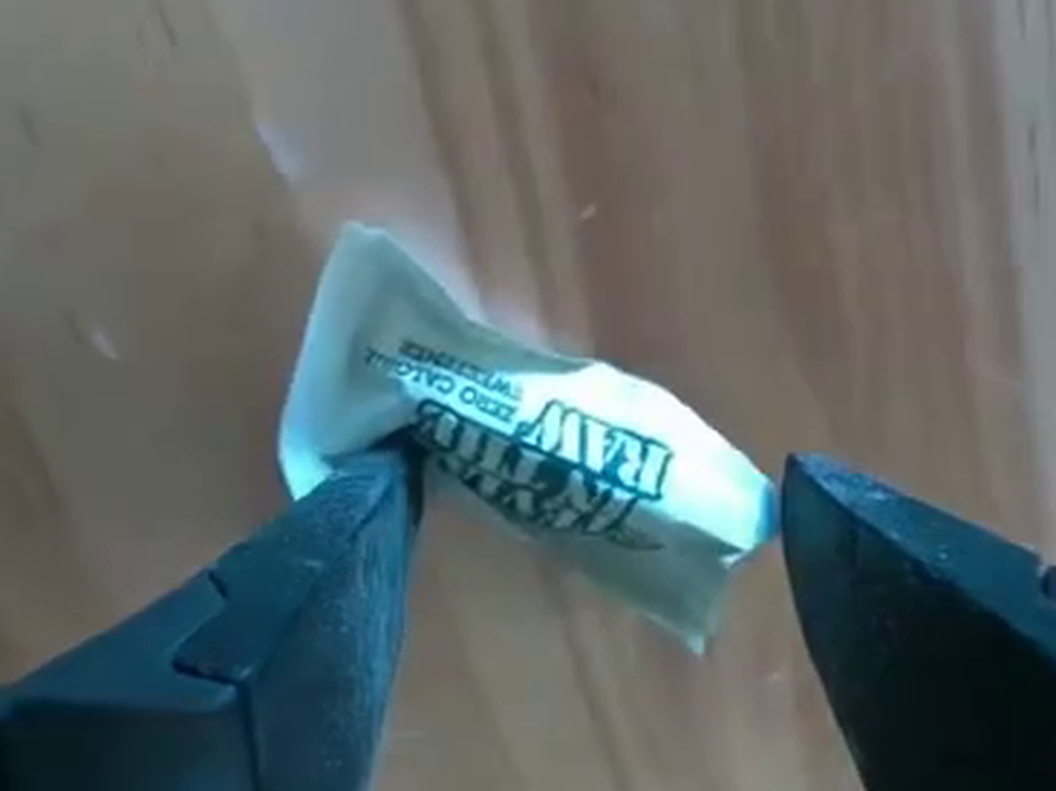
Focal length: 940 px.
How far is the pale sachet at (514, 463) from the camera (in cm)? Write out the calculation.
Actual size ≈ 5.4 cm
Endpoints: (303, 344), (726, 582)
Apparent size = √((726 − 303)² + (582 − 344)²) = 485 px
Distance = focal length × actual size / apparent size = 940 × 5.4 / 485 = 10.5 cm
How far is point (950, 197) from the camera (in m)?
0.102
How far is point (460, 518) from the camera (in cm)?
10.9
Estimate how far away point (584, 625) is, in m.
0.117
